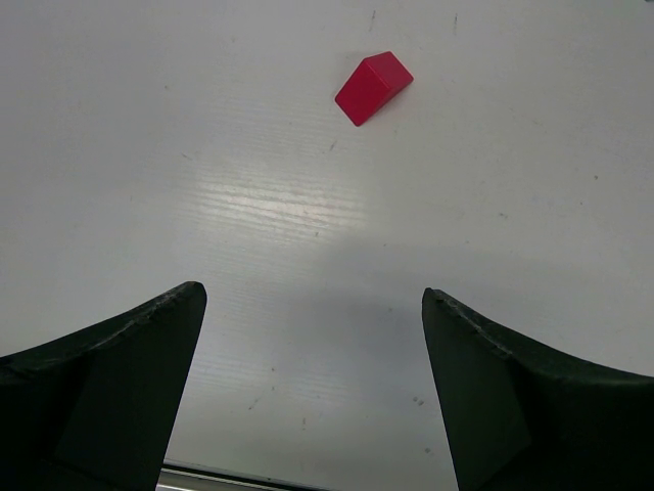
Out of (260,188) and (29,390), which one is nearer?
(29,390)

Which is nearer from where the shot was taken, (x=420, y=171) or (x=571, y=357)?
(x=571, y=357)

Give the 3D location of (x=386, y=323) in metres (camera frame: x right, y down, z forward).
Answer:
(0.047, 0.058, 0.315)

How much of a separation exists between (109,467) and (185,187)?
25.7 cm

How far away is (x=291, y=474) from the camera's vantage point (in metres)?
0.319

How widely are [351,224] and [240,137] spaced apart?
110 millimetres

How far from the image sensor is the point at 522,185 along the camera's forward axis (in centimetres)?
31.1

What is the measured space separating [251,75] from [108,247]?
0.178 m

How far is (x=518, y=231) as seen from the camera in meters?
0.312

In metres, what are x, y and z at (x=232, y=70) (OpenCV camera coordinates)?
(-0.074, -0.141, 0.315)

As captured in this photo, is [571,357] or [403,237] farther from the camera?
[403,237]

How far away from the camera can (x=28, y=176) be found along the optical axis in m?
0.320

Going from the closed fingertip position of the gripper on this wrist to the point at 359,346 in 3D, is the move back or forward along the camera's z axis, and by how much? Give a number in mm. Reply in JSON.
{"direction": "forward", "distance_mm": 166}

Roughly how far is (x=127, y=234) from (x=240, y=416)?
0.171 m

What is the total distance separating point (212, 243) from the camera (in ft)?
1.040

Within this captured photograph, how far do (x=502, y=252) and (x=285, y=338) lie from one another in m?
0.183

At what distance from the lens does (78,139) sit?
1.044 feet

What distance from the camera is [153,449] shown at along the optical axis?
11.0cm

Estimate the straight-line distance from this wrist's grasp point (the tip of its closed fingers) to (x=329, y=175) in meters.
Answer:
0.181

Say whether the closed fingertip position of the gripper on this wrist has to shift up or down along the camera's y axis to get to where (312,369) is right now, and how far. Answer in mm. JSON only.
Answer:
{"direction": "down", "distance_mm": 78}

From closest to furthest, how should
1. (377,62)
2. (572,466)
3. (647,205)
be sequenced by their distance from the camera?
(572,466) < (377,62) < (647,205)

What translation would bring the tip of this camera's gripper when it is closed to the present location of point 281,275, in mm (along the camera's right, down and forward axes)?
(-30, 4, 167)

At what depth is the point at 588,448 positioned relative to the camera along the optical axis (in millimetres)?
58

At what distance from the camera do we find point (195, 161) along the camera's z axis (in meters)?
0.316

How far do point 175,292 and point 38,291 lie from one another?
265 mm

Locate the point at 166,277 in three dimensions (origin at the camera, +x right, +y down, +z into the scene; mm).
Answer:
(-128, 23, 318)

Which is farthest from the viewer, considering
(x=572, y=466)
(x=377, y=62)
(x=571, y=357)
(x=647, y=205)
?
(x=647, y=205)
